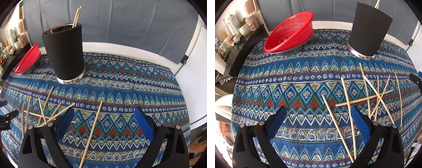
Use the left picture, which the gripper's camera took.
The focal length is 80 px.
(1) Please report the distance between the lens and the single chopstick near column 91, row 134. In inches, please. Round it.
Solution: 6 inches.
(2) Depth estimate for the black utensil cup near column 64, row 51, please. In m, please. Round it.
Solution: 0.16 metres.
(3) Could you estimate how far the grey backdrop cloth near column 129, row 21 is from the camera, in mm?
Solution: 276 millimetres.
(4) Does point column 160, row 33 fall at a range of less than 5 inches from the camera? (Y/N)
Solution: N.
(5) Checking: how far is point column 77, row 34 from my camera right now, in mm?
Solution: 146 millimetres.
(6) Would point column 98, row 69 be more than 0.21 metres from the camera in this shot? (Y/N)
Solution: Y.
